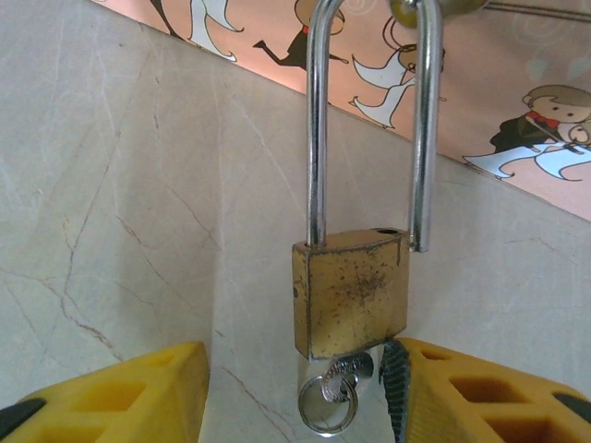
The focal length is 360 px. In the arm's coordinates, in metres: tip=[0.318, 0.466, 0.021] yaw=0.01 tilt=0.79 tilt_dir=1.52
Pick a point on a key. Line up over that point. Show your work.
Key: pixel (349, 372)
Where the gripper would land: (297, 359)
Offset right in the image ~ 0.013 m
Offset up in the image ~ -0.003 m
Image right, in the arm's axes = (cos(yaw), sin(yaw)) = (cos(0.01), sin(0.01)) = (1.000, 0.010)
Image up, in the arm's axes = (-sin(yaw), cos(yaw)) = (-0.010, 1.000)
Move = offset right * image right + offset up * image up = 0.013 * (1.000, 0.010) + (-0.003) * (-0.010, 1.000) = (0.013, -0.003) m
Goal = tip + move = (0.318, 0.466) + (0.013, -0.003) = (0.331, 0.463) m
Length of the move = sqrt(0.013**2 + (-0.003)**2) = 0.013 m
Already lined up (within 0.02 m)? 0.013 < 0.02, so yes
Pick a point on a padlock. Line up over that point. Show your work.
Padlock: pixel (351, 293)
Where the gripper would land: (297, 359)
Offset right in the image ~ 0.011 m
Offset up in the image ~ 0.014 m
Image right, in the arm's axes = (cos(yaw), sin(yaw)) = (cos(0.01), sin(0.01)) = (1.000, 0.010)
Image up, in the arm's axes = (-sin(yaw), cos(yaw)) = (-0.010, 1.000)
Move = offset right * image right + offset up * image up = 0.011 * (1.000, 0.010) + 0.014 * (-0.010, 1.000) = (0.011, 0.014) m
Goal = tip + move = (0.318, 0.466) + (0.011, 0.014) = (0.329, 0.480) m
Length of the move = sqrt(0.011**2 + 0.014**2) = 0.018 m
Already lined up (within 0.02 m)? 0.018 < 0.02, so yes
